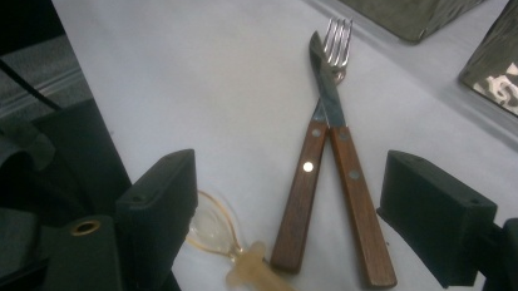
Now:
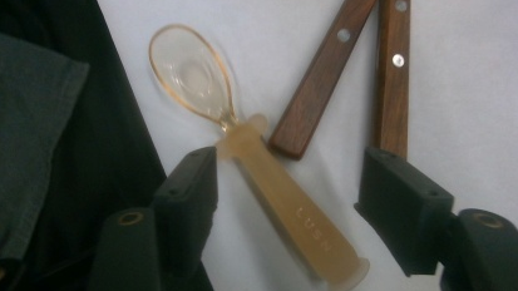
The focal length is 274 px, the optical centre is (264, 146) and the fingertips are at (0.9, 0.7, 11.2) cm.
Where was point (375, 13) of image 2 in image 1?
[328, 146]
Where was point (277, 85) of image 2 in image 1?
[269, 215]
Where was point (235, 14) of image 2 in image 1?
[228, 170]
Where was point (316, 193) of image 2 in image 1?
out of view
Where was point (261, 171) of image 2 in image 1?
out of view
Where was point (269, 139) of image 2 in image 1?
[270, 260]
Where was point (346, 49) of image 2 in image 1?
[313, 176]
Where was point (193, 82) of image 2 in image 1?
[204, 227]
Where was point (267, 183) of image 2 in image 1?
out of view
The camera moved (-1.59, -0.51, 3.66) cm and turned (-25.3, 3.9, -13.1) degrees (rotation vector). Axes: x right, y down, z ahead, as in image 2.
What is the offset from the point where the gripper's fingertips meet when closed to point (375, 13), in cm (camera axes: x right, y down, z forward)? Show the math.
Match in image 1: (328, 146)
Lens distortion: small
With the camera's turn undone = (328, 146) rotated by (25.3, -3.9, 13.1) degrees = (326, 33)
Parallax in x = 326 - 375 = -49 px
Pixels from centre = 326 - 264 = 62 px
Depth = (focal length * move right - pixels from centre * move ahead) / parallax = (274 * (-1.59) - 62 * 3.66) / (-49) = (-435.66 - 226.92) / (-49) = -662.58 / (-49) = 13.5 cm
Right of the camera ≈ 5.5 cm
Down from the camera ≈ -6.7 cm
Offset = (right, down, depth) - fingertips = (5.5, -6.7, 13.5) - (0.9, 0.7, 11.2) = (4.6, -7.4, 2.3) cm
Would closing now pinch that exact spot? no
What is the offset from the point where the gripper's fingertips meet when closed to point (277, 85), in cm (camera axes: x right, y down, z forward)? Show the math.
Match in image 1: (269, 215)
Lens distortion: small
With the camera's turn undone = (269, 215) rotated by (25.3, -3.9, 13.1) degrees = (249, 90)
Parallax in x = 249 - 277 = -28 px
Pixels from centre = 249 - 264 = -15 px
Depth = (focal length * move right - pixels from centre * move ahead) / parallax = (274 * (-1.59) - (-15) * 3.66) / (-28) = (-435.66 - (-54.9)) / (-28) = -380.76 / (-28) = 13.6 cm
Right of the camera = (x - centre x) * depth / focal length = (277 - 264) * 13.6 / 274 = 0.6 cm
Down from the camera = (y - centre y) * depth / focal length = (85 - 146) * 13.6 / 274 = -3.0 cm
Offset = (right, down, depth) - fingertips = (0.6, -3.0, 13.6) - (0.9, 0.7, 11.2) = (-0.3, -3.7, 2.4) cm
Would closing now pinch that exact spot? no
